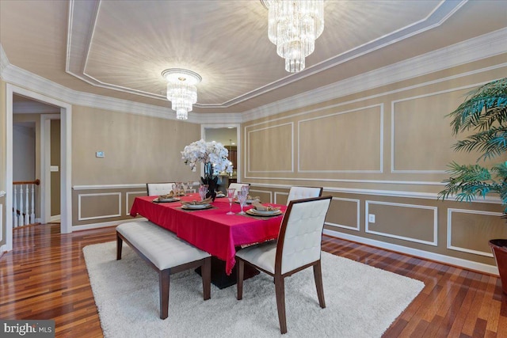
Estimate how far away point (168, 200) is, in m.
2.62
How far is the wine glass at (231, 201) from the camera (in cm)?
207.6
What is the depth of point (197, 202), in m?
2.35
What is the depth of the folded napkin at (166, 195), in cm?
283.0
